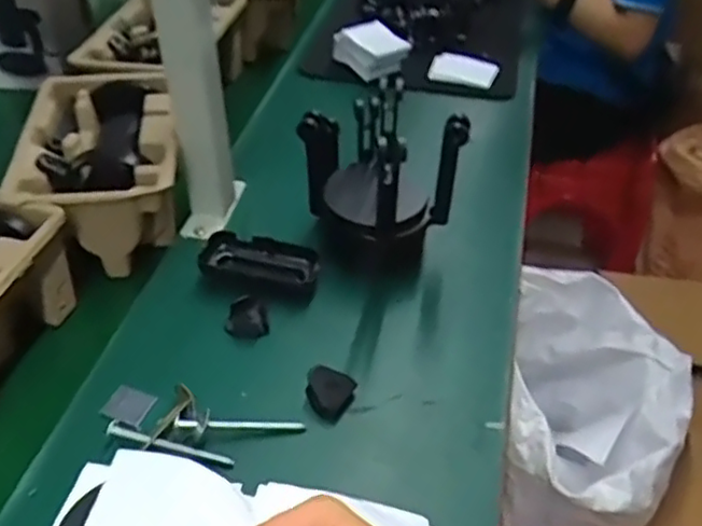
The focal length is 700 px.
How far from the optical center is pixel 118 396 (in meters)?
0.570

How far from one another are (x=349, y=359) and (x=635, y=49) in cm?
89.3

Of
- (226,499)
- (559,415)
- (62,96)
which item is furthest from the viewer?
(559,415)

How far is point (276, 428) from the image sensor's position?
21.39 inches

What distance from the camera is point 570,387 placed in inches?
41.30

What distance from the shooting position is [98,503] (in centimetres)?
43.0

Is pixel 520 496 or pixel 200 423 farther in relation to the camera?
pixel 520 496

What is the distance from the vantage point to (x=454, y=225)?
0.726 m

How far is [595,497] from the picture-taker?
2.524ft

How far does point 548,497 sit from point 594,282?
30.7 centimetres

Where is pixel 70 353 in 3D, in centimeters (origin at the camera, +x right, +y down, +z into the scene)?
(-25.9, 8.3, 64.6)

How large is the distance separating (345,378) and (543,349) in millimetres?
556

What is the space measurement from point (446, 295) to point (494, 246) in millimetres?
143

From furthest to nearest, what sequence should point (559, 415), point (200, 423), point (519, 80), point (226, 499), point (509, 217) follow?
1. point (559, 415)
2. point (519, 80)
3. point (509, 217)
4. point (200, 423)
5. point (226, 499)

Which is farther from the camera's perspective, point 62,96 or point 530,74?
point 530,74

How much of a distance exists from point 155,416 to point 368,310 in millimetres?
205

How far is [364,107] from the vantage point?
67.4 cm

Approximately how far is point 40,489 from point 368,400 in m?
0.252

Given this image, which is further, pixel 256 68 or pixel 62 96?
pixel 256 68

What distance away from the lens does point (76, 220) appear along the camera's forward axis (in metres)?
0.618

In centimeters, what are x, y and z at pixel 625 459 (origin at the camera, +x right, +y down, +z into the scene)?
(33.5, 24.0, 85.5)

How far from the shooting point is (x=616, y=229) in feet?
4.265

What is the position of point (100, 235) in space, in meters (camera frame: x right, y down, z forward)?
(-0.227, -0.025, 0.634)
